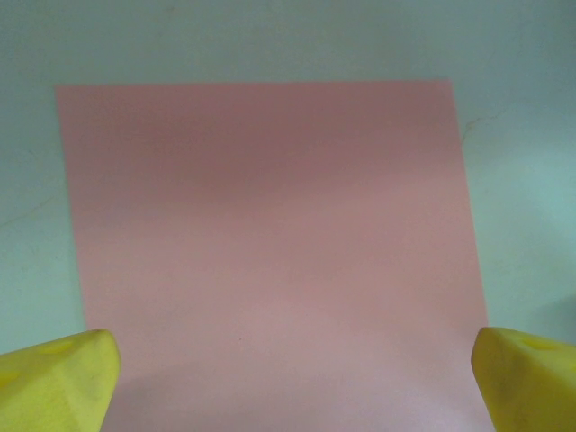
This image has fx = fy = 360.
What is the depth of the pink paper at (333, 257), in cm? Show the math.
True size ≈ 19.7 cm
Opposite edges: (78, 261), (476, 256)
Size in the image = sqrt((476 - 78)^2 + (261 - 256)^2) = 398 px
Depth = focal length * true size / size in the image = 360 * 19.7 / 398 = 17.8 cm
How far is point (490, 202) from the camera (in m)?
0.203
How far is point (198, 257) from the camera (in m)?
0.153
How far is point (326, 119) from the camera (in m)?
0.175
